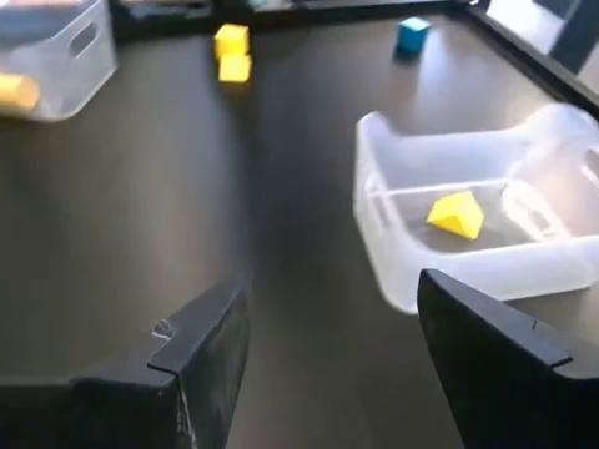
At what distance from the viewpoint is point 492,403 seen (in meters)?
0.072

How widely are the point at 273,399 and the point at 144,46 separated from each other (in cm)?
49.6

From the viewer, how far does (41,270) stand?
31.3 cm

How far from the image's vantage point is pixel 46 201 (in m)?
0.358

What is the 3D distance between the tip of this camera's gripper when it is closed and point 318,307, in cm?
19.9

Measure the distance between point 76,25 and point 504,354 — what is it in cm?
49.0

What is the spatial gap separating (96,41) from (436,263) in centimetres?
42.1

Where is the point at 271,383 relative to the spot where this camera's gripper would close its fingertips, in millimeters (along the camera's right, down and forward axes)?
(-31, 86, 156)

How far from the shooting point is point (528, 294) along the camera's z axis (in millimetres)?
310

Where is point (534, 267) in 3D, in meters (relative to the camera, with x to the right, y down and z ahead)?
(0.160, 0.029, 0.270)

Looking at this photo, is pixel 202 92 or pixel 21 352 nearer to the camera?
pixel 21 352

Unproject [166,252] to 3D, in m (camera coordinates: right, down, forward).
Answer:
(-0.107, 0.023, 0.329)

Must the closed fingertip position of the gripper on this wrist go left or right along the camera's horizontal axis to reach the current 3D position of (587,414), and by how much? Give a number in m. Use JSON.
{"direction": "right", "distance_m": 0.025}

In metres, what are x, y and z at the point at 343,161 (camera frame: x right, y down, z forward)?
(0.045, -0.064, 0.410)

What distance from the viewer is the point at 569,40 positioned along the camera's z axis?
1436 millimetres

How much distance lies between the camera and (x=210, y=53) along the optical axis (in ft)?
1.783

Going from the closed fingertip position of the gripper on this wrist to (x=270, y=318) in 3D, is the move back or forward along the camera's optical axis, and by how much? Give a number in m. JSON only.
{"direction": "forward", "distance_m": 0.187}

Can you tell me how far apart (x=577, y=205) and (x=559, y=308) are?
0.096m

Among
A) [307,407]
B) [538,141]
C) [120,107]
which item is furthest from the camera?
[120,107]

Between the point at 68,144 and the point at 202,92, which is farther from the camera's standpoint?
the point at 202,92

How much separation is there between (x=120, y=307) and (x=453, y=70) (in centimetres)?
49.9

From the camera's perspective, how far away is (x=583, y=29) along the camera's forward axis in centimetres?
140.5

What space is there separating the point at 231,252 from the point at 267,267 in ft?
0.110

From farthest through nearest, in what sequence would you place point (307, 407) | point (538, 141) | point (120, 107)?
point (120, 107)
point (538, 141)
point (307, 407)

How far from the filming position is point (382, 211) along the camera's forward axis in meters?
0.282

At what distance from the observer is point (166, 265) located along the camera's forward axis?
322mm
